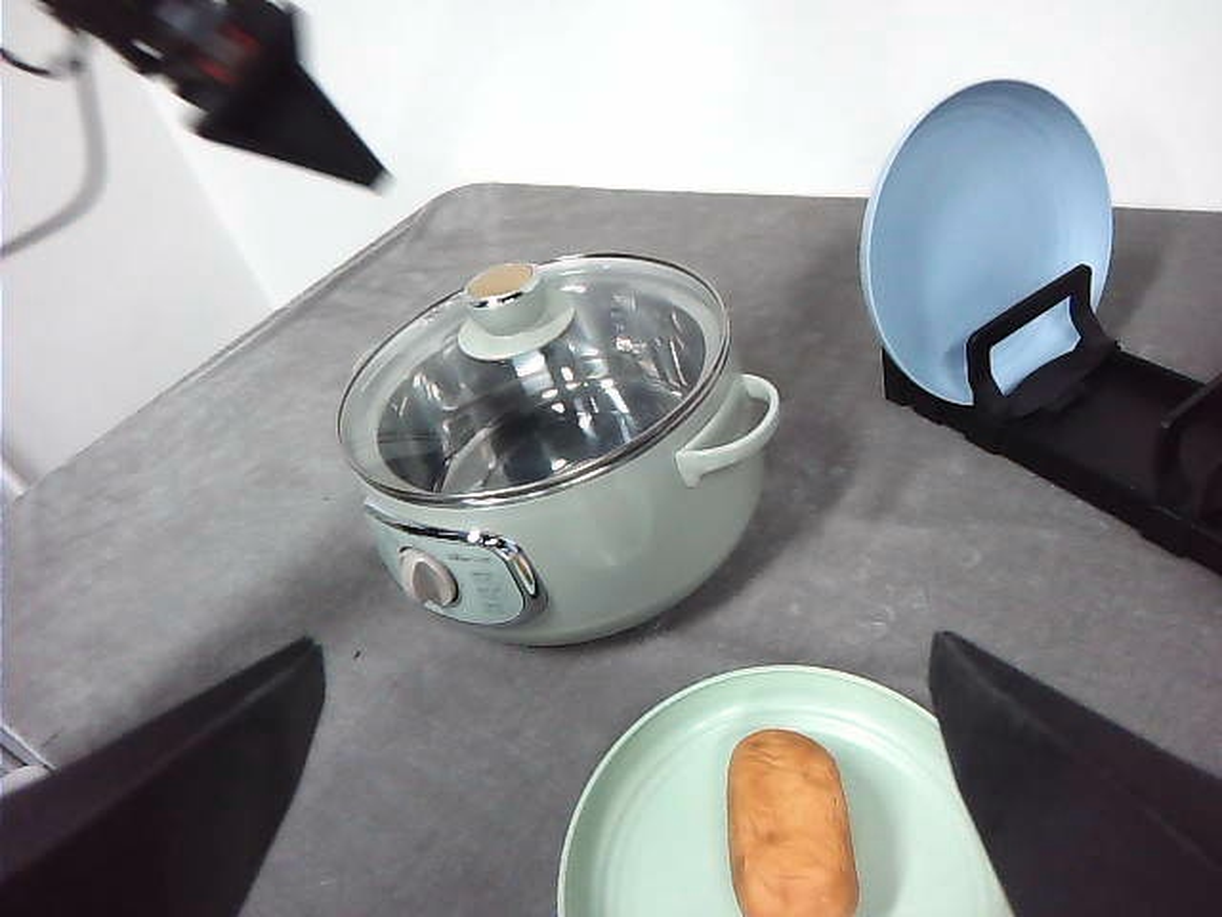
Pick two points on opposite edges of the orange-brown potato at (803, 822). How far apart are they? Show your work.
Physical span ~ 4.9 cm
Edges: (730, 826), (849, 821)
Span in the image = sqrt((849 - 730)**2 + (826 - 821)**2) = 119 px
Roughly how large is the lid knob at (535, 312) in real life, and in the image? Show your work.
Physical span ~ 6.0 cm
Edges: (468, 312), (573, 312)
Span in the image = 573 - 468 = 105 px
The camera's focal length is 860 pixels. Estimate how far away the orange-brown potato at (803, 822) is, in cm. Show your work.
Distance = focal length * physical span / span in the image = 860 * 4.9 / 119 = 35.4 cm
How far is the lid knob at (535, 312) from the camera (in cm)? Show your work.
Distance = focal length * physical span / span in the image = 860 * 6.0 / 105 = 49.1 cm
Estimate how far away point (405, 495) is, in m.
0.459
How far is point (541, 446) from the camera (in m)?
0.580
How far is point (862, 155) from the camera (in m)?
0.840
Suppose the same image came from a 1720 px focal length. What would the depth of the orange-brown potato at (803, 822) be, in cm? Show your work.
Distance = focal length * physical span / span in the image = 1720 * 4.9 / 119 = 70.8 cm
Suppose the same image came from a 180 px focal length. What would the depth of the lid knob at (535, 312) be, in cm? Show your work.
Distance = focal length * physical span / span in the image = 180 * 6.0 / 105 = 10.3 cm
